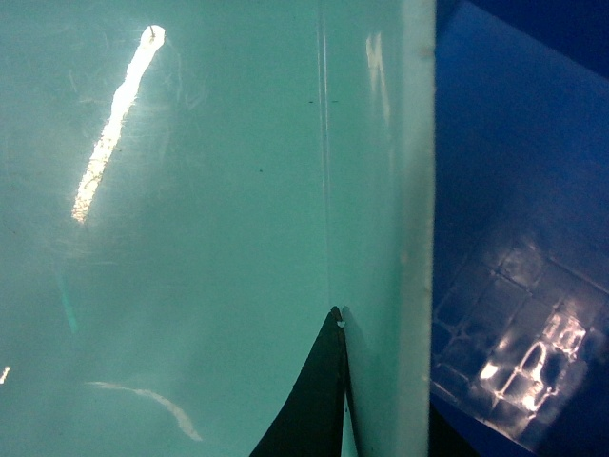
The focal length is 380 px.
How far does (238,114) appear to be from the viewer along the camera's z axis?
13.6cm

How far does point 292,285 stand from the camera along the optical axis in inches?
5.57

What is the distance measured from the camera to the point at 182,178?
0.455 ft

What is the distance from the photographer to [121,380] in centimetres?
14.8

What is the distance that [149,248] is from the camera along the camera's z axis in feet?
0.466

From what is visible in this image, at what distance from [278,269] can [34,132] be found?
0.340ft

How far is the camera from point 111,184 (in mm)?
140

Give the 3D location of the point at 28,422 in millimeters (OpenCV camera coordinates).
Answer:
(-115, 76, 155)

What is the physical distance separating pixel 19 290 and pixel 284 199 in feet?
0.363

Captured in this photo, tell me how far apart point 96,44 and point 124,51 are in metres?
0.011

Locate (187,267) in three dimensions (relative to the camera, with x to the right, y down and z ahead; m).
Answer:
(-0.046, 0.011, 0.142)

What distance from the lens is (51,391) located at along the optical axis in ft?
0.497

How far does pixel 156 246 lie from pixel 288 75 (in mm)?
78

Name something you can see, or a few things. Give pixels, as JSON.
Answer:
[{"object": "wall", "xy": [381, 190]}]

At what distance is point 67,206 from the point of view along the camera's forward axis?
14.2 centimetres
